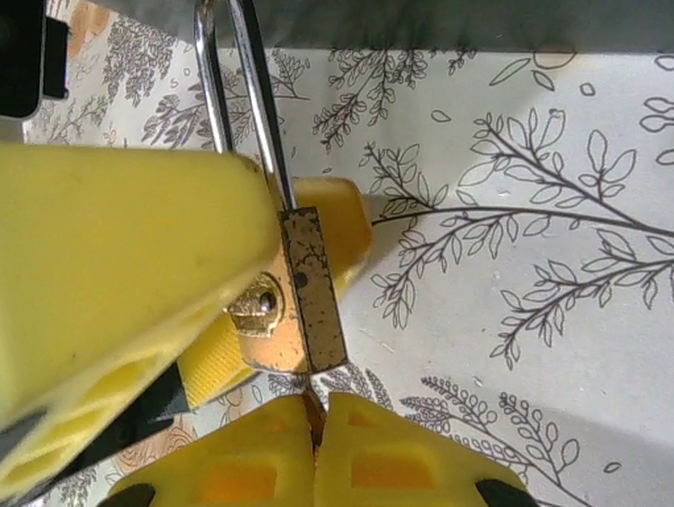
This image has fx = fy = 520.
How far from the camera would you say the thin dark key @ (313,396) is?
90 millimetres
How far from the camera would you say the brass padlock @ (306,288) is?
82 millimetres
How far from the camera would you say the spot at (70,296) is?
54 millimetres
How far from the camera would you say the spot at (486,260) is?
111 millimetres
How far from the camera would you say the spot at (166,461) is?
70 millimetres
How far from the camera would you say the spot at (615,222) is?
94 millimetres
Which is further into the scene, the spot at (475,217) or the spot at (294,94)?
the spot at (294,94)
